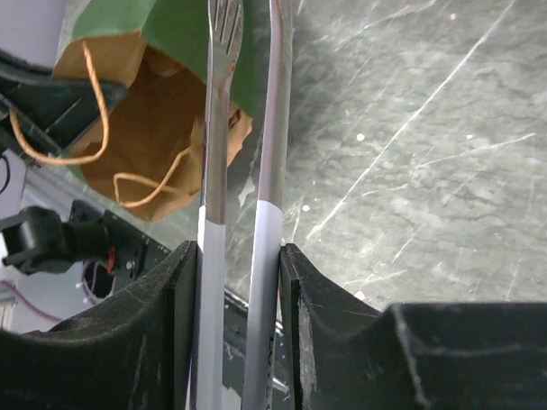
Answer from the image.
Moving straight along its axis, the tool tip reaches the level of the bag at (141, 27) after 0.174 m.
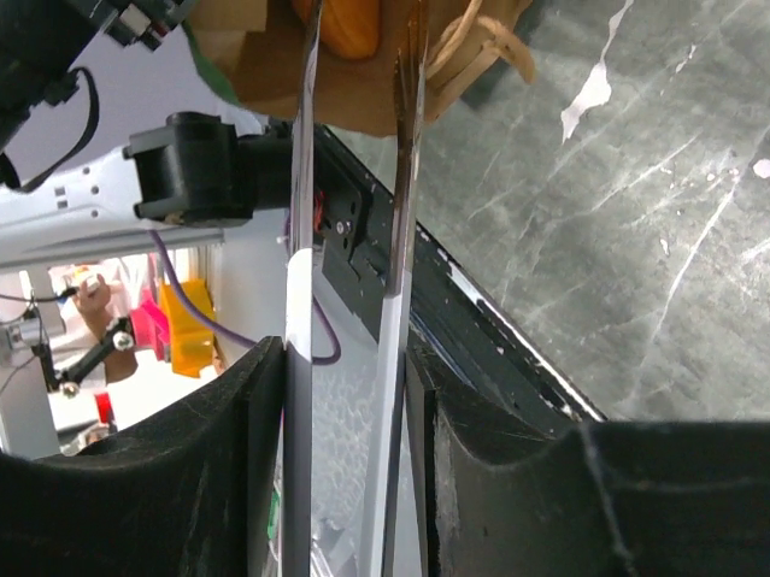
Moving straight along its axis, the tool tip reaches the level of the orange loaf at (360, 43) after 0.202 m.
